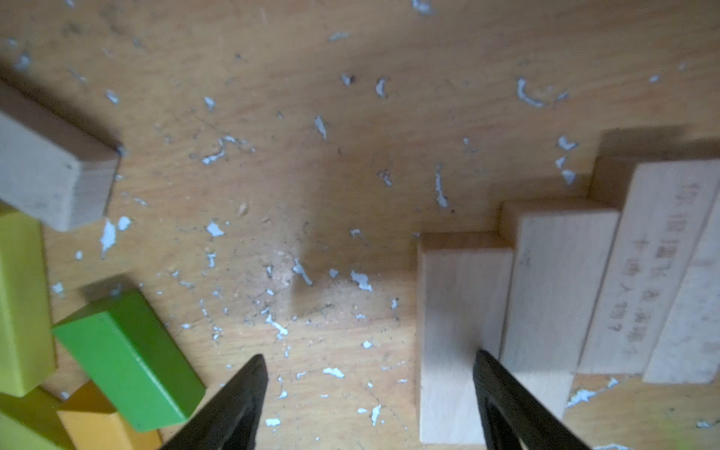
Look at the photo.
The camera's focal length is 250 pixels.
The lateral offset of the plank at (558,233) from the gripper fingertips is 6 centimeters right.
The sideways and vertical offset from the gripper's axis to the pale wooden block at (463,261) is 3 centimeters right and 4 centimeters up.
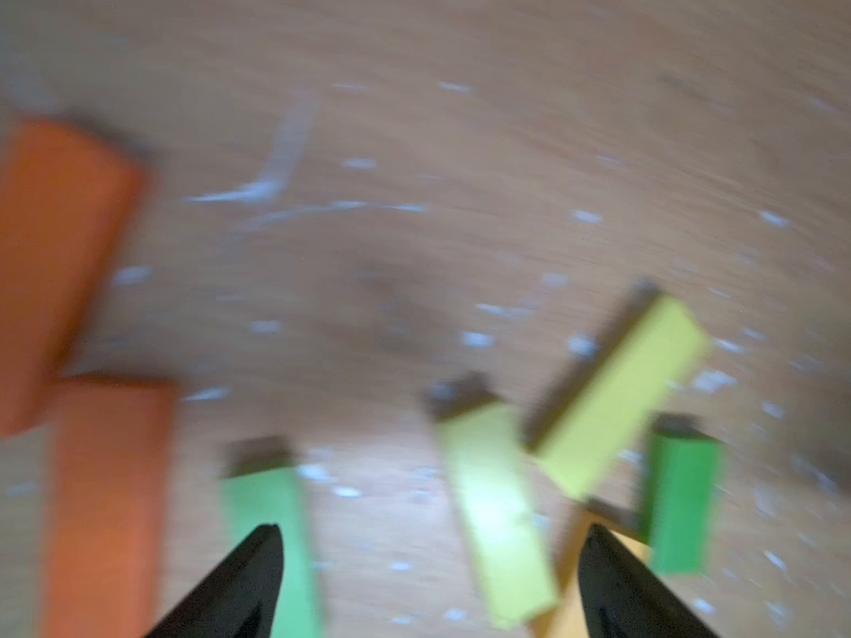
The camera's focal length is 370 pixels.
The lateral offset of the yellow block at (605,413) from the gripper fingertips is 8 centimeters right.
The sideways and vertical offset from the gripper's axis to the orange plank at (114,416) is 10 centimeters left and 1 centimeter up.
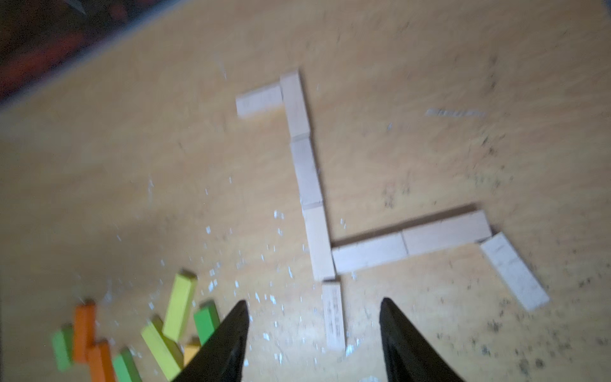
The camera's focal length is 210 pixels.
The lateral offset of the yellow-green block at (164,349) from the gripper fingertips is 22 centimeters left.
